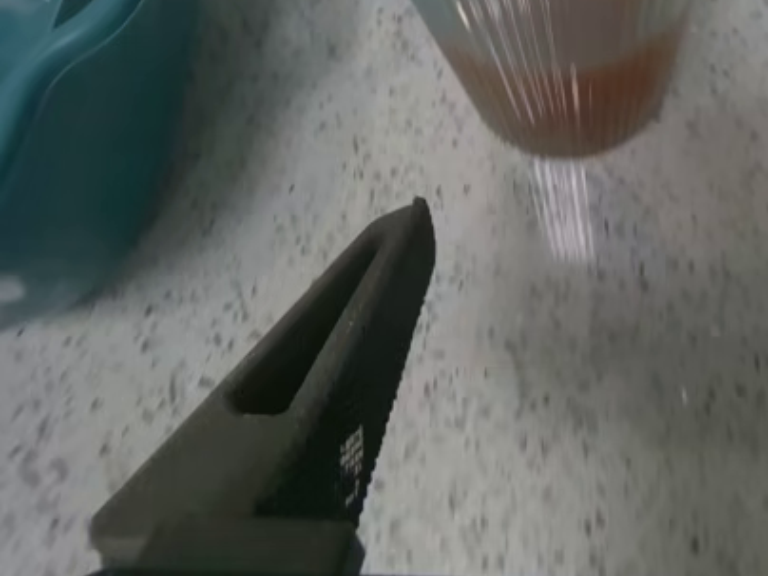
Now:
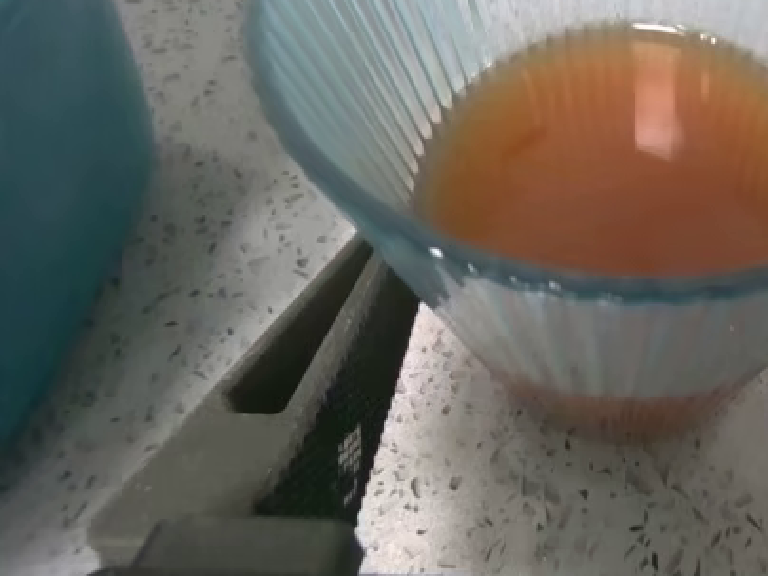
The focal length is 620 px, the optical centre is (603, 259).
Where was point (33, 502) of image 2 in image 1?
[178, 224]
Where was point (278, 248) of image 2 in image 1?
[311, 41]
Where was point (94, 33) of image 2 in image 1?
out of view
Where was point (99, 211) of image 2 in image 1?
[177, 11]
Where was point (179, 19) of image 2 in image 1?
out of view
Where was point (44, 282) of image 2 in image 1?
[157, 60]
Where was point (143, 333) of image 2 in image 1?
[223, 110]
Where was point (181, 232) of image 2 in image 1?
[232, 34]
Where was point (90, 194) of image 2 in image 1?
out of view
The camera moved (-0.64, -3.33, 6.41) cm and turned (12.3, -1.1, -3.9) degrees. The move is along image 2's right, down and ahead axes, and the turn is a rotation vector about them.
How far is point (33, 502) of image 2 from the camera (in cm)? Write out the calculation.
Same point in image 1: (178, 224)
Lens distortion: too large to triangulate
Estimated depth ≈ 14.1 cm
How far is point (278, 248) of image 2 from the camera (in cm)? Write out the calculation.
Same point in image 1: (311, 41)
Lens distortion: small
With the camera's turn undone = (311, 41) rotated by (-12.3, 1.1, 3.9) degrees = (350, 166)
Disparity in y = 166 - 248 = -82 px
Pixels from centre = 166 - 259 = -93 px
Depth = (focal length · move down - pixels from centre · move ahead) / disparity = (620 · (-3.33) - (-93) · 6.41) / (-82) = (-2064.6 - (-596.13)) / (-82) = -1468.47 / (-82) = 17.9 cm
